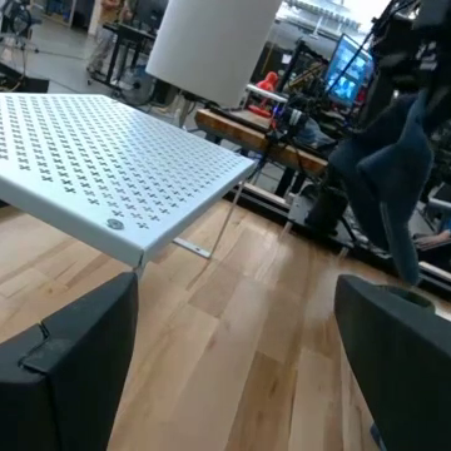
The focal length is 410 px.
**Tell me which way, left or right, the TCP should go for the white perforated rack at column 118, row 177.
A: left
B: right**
A

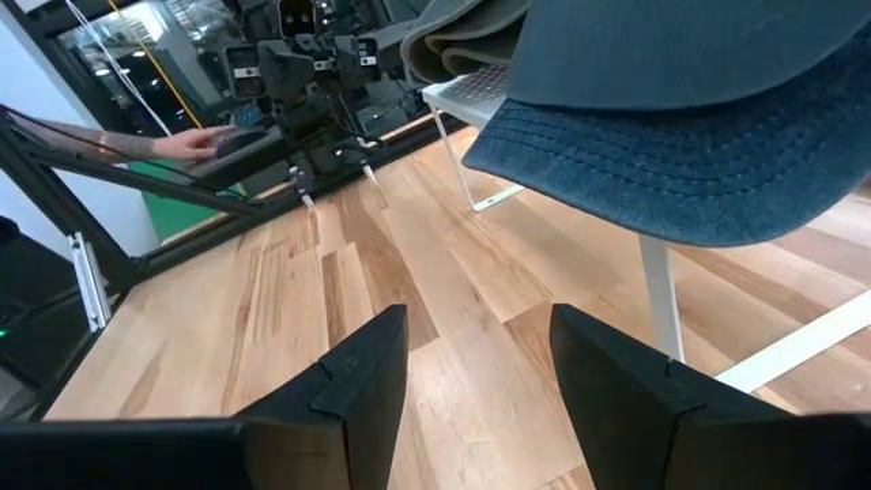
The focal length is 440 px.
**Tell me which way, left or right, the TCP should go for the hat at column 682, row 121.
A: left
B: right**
B

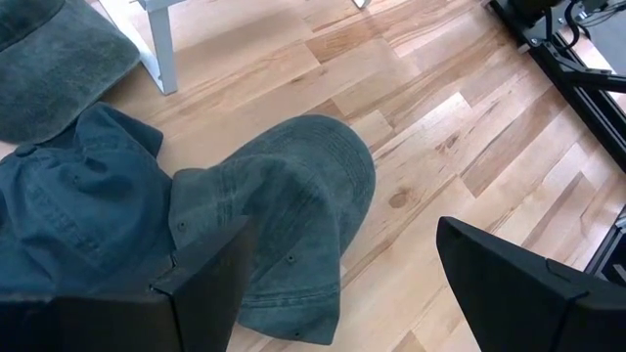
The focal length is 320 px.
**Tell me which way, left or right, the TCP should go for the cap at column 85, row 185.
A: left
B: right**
A

